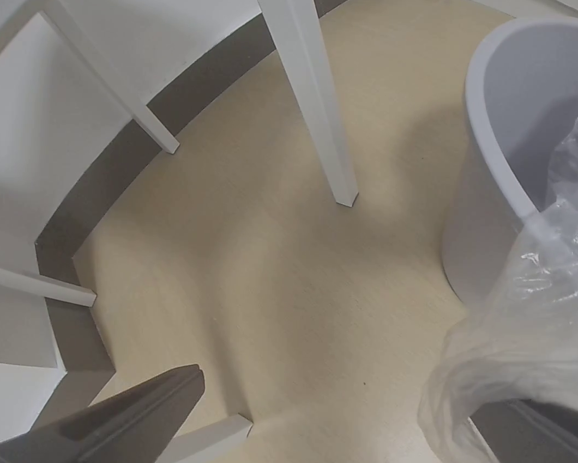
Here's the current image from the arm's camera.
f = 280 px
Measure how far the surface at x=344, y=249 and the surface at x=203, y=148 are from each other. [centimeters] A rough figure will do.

That's roughly 33 cm.

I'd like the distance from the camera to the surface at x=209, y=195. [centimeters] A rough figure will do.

Approximately 47 cm.

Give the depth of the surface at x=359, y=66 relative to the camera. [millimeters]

Roughly 477 mm.

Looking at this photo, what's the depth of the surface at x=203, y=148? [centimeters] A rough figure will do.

Its depth is about 51 cm.

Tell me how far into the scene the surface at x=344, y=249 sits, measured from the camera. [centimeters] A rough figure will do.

Roughly 36 cm from the viewpoint.

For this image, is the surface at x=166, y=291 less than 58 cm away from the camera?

Yes.

